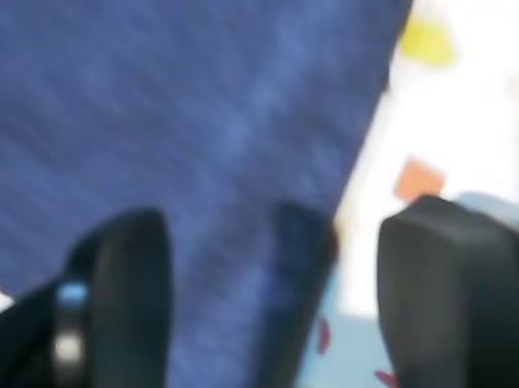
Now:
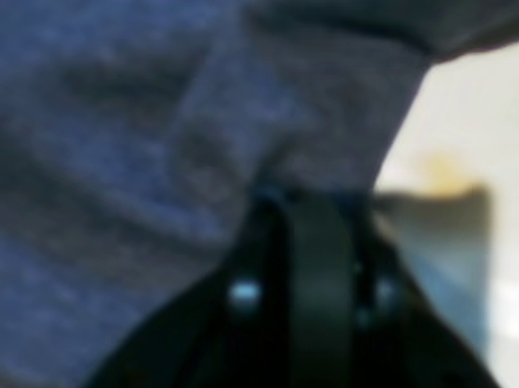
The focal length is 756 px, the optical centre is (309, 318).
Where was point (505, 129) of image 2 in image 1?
out of view
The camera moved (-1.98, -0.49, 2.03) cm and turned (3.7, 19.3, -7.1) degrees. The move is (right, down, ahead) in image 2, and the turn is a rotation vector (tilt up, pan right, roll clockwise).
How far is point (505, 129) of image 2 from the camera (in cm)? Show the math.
In image 1: out of view, so can't triangulate
Depth ≈ 10.3 cm
